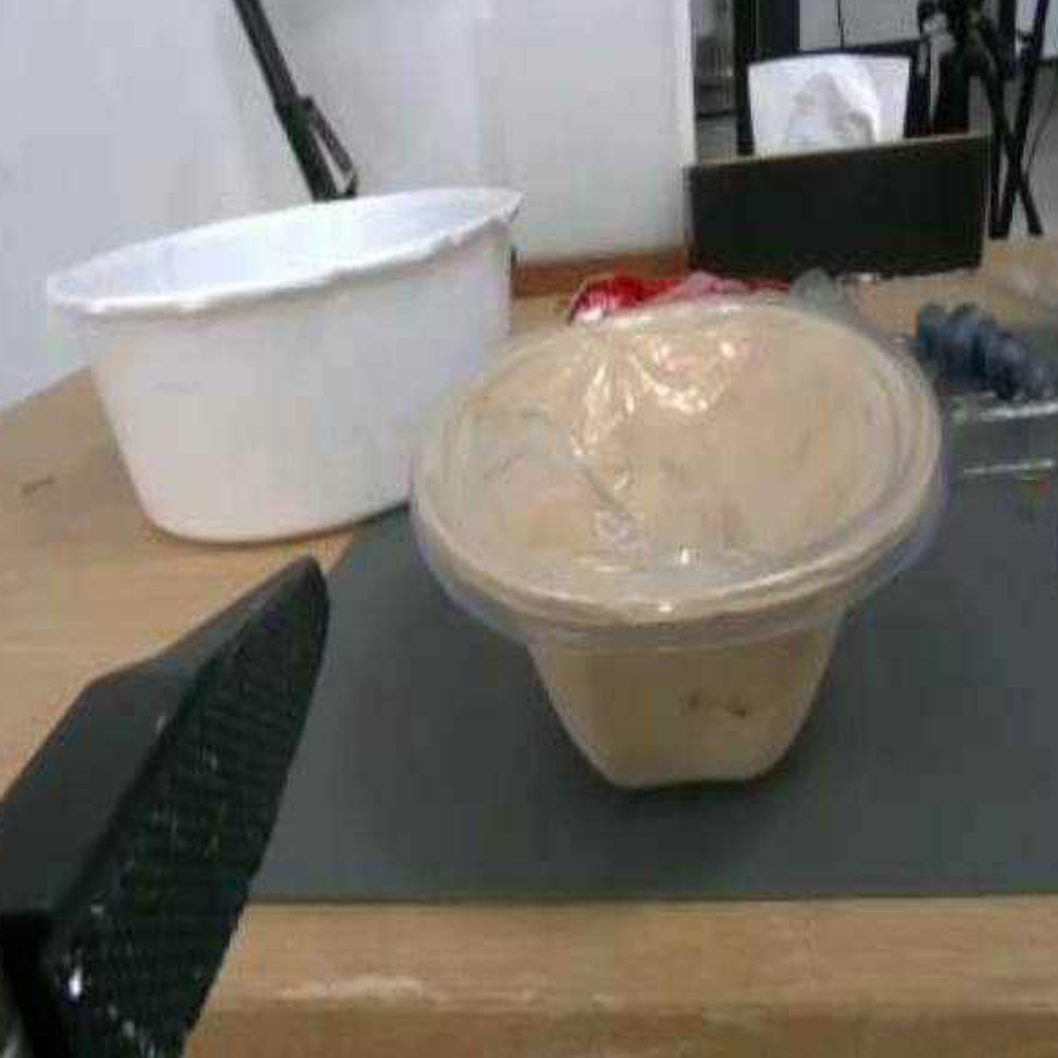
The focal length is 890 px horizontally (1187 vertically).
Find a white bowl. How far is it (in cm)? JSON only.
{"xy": [271, 353], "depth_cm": 35.1}
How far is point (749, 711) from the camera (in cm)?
21.5
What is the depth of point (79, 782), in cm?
7.6
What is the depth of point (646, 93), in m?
0.722
